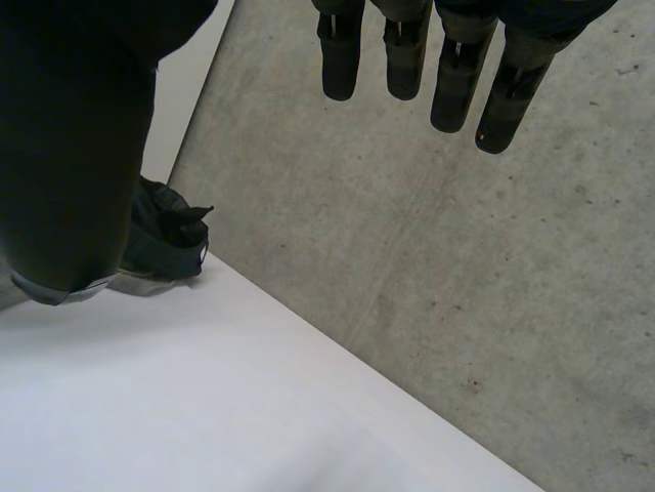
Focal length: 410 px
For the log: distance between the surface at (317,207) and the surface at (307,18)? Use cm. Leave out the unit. 37.7
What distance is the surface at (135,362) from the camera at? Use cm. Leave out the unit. 44.3
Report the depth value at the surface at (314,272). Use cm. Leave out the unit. 76.9
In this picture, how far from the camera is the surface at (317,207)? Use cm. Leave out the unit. 77.1
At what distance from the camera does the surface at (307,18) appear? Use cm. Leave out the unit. 79.5
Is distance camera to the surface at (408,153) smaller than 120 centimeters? Yep
